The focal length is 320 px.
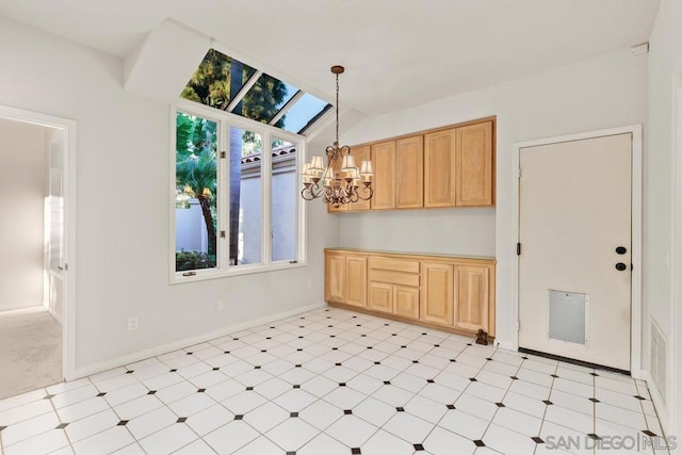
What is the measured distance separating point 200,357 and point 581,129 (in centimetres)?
432

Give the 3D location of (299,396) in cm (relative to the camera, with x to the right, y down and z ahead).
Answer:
(-32, 131, 251)

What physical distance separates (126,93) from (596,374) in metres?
5.02

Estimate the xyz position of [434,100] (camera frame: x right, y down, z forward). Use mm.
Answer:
(1178, -1602, 4102)

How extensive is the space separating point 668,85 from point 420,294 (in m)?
2.94

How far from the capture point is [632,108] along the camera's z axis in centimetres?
285

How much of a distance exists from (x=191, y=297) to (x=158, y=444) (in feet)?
5.96

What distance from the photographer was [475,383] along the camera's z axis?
274 cm

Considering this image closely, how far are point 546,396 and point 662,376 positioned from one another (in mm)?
746

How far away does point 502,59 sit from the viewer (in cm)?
306

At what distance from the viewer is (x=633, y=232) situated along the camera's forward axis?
283 centimetres

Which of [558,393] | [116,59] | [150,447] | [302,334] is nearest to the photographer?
[150,447]

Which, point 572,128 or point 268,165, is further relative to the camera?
point 268,165

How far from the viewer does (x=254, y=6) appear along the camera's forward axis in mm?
2338

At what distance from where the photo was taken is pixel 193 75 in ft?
10.8

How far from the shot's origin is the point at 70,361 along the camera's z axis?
2.75m

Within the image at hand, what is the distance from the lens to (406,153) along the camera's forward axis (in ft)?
14.6

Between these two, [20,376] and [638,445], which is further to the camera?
[20,376]

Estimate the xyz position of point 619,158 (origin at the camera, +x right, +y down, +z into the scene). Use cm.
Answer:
(249, -62, 290)

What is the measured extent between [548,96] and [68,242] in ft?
15.3

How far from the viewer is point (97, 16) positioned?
2.46 meters

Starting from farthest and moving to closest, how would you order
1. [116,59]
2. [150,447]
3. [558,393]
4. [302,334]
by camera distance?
[302,334] → [116,59] → [558,393] → [150,447]
